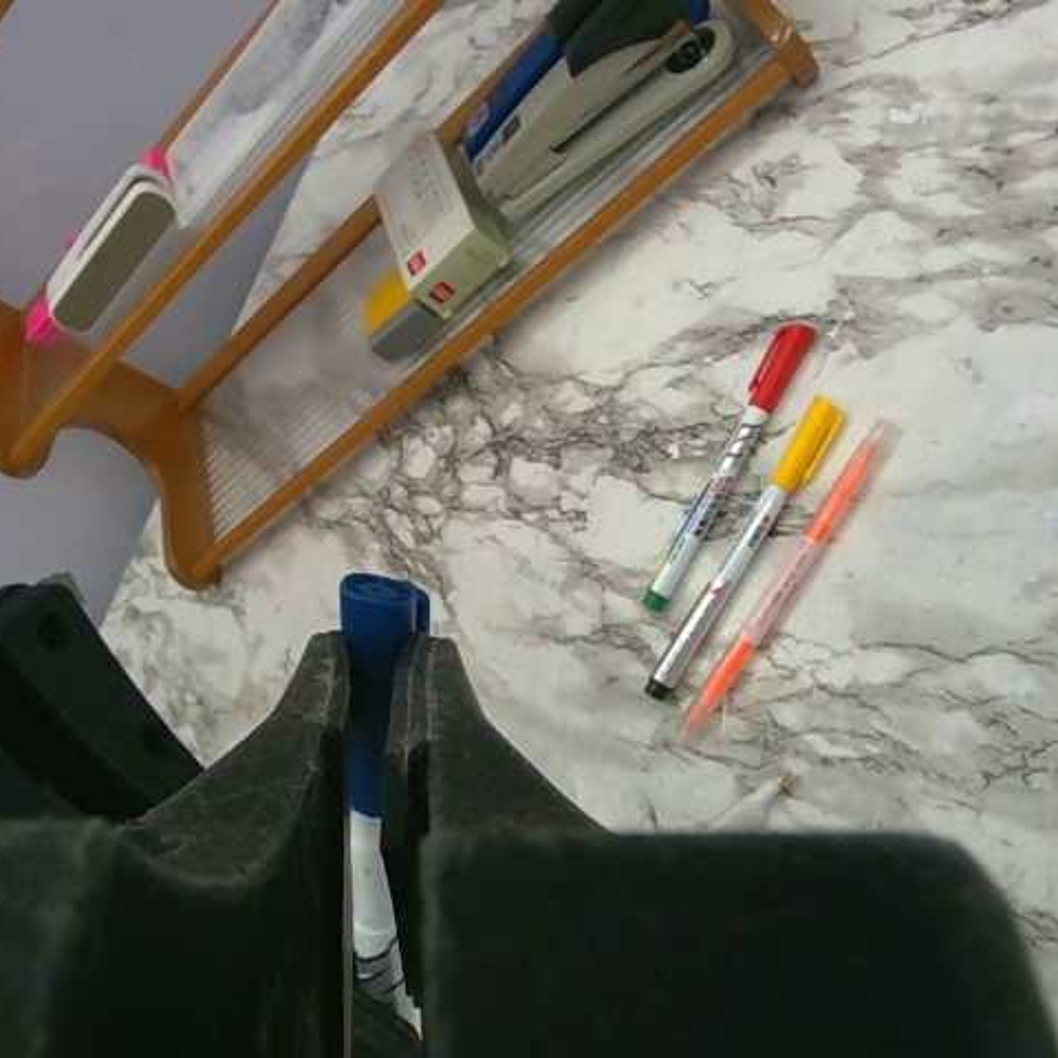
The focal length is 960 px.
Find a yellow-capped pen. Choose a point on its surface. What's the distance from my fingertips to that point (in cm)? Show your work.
Where the fingertips would meet: at (388, 654), depth ≈ 14.9 cm
Yellow-capped pen: at (825, 419), depth ≈ 39.5 cm
Ahead = object depth − fingertip depth = 39.5 − 14.9 = 24.6 cm
Right of the fingertips ≈ 17.0 cm
Down from the fingertips ≈ -6.6 cm
Straight-line distance = √(ahead² + right² + down²) = √(24.6² + 17.0² + (-6.6)²) = 30.6 cm
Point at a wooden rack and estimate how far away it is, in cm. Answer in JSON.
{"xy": [241, 435], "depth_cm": 71.0}
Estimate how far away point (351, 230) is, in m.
0.67
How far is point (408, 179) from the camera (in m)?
0.59
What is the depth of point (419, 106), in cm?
69.6
